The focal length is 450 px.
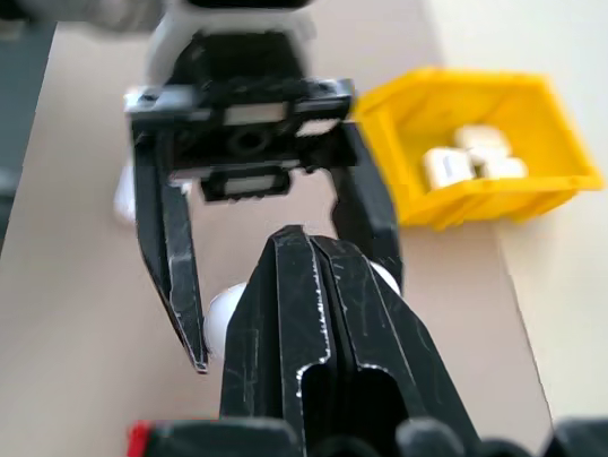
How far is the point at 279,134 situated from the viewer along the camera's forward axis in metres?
0.16

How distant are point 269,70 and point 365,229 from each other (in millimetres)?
60

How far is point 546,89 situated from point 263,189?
324 millimetres

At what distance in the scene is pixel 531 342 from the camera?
0.37m

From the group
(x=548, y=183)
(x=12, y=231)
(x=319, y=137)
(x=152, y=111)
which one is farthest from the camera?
(x=548, y=183)

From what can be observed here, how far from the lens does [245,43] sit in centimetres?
14.4

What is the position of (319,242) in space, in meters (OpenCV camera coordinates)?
(0.003, 0.003, 0.082)

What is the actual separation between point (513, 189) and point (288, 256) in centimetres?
30.9

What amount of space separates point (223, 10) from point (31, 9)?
0.13 meters

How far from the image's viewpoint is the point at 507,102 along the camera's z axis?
40.0 centimetres

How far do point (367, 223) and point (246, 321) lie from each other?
0.292 ft

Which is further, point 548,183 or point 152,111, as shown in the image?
point 548,183

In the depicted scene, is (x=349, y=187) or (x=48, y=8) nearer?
(x=349, y=187)

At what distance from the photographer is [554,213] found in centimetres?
44.0

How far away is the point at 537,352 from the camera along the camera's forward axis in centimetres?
37.0

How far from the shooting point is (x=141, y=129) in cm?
13.0

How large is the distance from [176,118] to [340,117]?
0.06m

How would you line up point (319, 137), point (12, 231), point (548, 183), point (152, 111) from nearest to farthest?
point (152, 111) < point (319, 137) < point (12, 231) < point (548, 183)

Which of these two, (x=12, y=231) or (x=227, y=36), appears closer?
(x=227, y=36)

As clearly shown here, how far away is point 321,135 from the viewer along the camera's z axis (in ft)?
0.55

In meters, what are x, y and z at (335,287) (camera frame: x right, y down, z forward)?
(0.005, 0.009, 0.072)

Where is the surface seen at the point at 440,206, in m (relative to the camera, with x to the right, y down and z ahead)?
(0.100, -0.017, 0.337)

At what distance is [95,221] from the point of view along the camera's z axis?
301 millimetres
